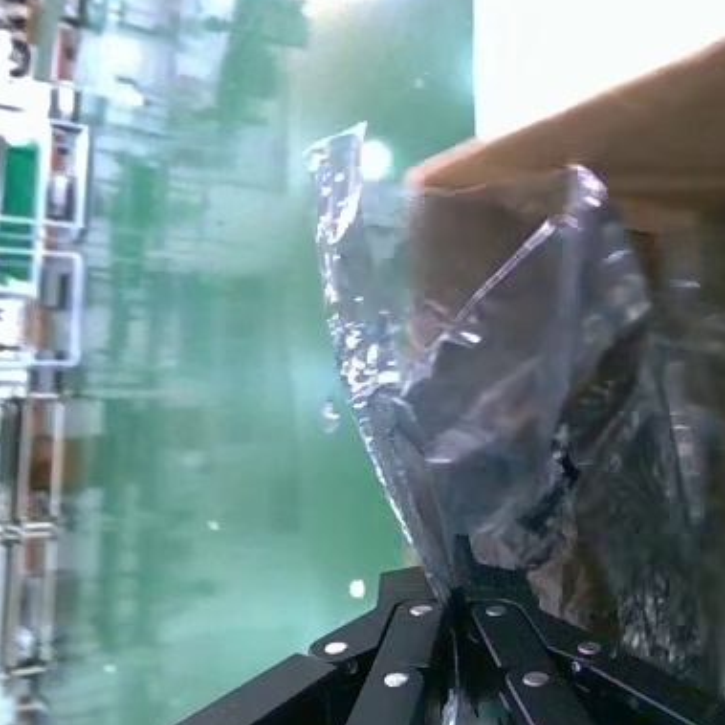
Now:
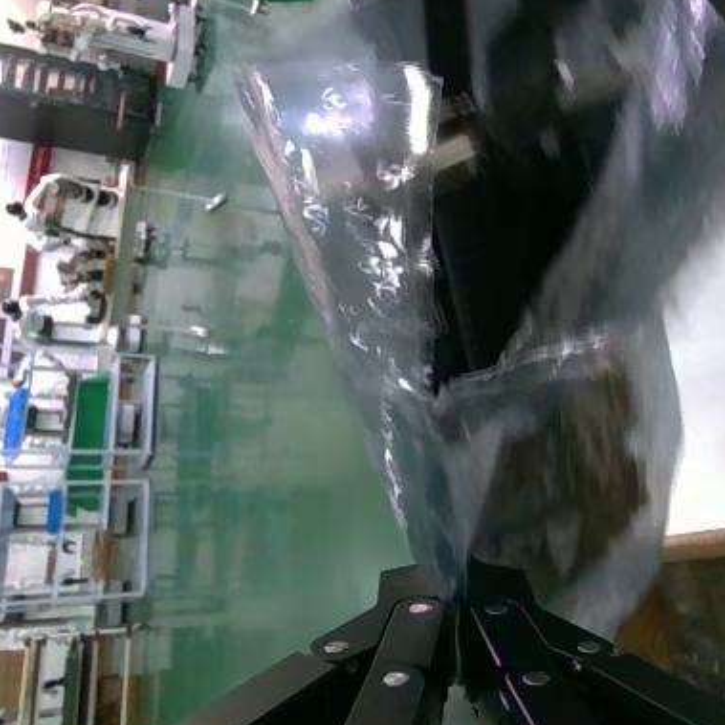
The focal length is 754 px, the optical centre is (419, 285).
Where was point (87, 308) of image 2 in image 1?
[9, 62]
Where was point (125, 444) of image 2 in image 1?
[56, 216]
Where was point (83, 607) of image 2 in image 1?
[14, 372]
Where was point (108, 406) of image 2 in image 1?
[38, 176]
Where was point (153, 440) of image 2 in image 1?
[86, 215]
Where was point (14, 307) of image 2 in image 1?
out of view
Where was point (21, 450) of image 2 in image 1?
out of view
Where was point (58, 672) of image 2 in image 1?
out of view
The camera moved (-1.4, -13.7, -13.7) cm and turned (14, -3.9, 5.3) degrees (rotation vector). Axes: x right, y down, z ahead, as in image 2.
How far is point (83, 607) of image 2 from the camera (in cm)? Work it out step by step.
In image 1: (14, 372)
Lens distortion: small
Without the rotation = (14, 372) rotated by (-14, 3.9, -5.3) degrees = (73, 598)
Parallax in x = 73 - 83 = -10 px
Pixels from centre = 73 - 419 = -346 px
Depth = (focal length · move right - pixels from centre · move ahead) / parallax = (754 · (-1.4) - (-346) · (-13.7)) / (-10) = (-1055.6 - 4740.2) / (-10) = -5795.8 / (-10) = 579.6 cm
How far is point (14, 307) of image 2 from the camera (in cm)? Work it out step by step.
In image 1: out of view, so can't triangulate
Depth by eye ≈ 637.2 cm
